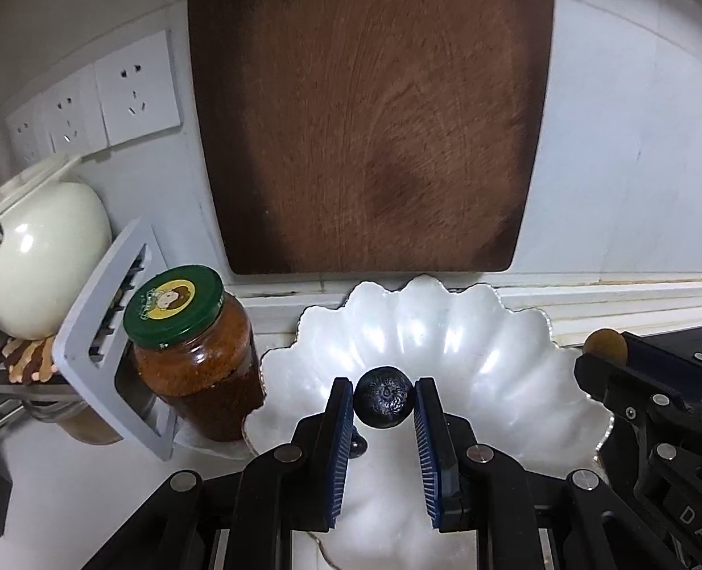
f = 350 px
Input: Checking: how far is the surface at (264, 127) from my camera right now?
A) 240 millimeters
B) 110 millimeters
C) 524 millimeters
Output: A
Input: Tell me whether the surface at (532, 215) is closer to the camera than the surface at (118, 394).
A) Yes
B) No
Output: B
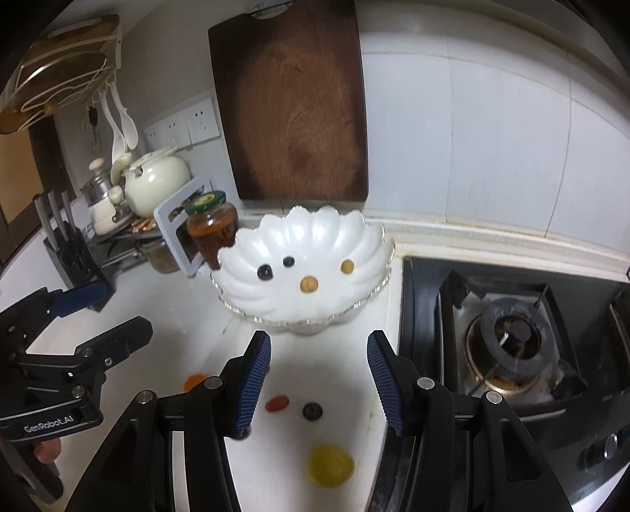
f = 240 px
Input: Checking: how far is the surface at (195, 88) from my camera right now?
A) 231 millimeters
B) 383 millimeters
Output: B
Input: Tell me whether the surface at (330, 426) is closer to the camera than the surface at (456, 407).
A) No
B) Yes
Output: A
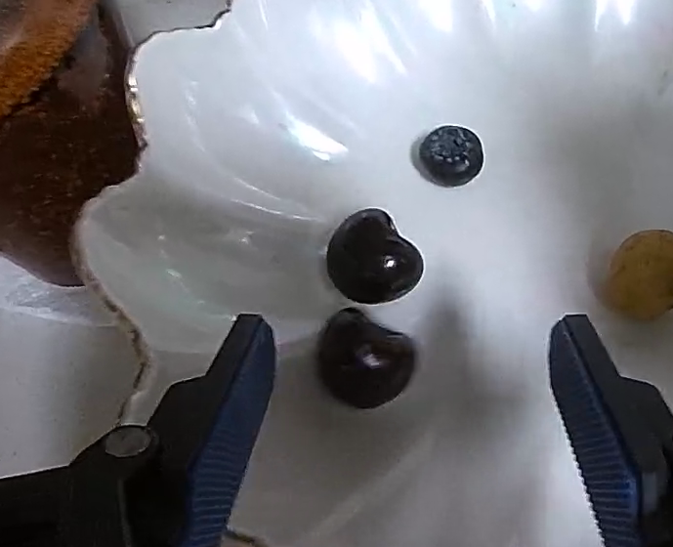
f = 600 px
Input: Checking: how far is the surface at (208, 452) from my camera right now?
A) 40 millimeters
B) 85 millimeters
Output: B
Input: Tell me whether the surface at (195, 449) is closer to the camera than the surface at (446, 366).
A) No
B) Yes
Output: B
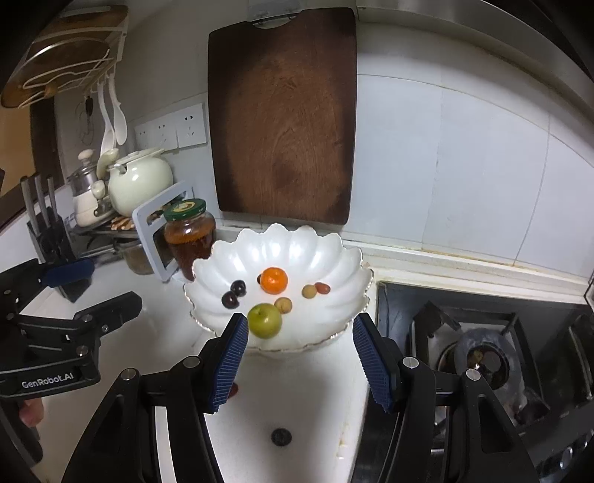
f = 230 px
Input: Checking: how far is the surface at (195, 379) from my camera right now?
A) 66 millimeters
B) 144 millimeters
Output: A
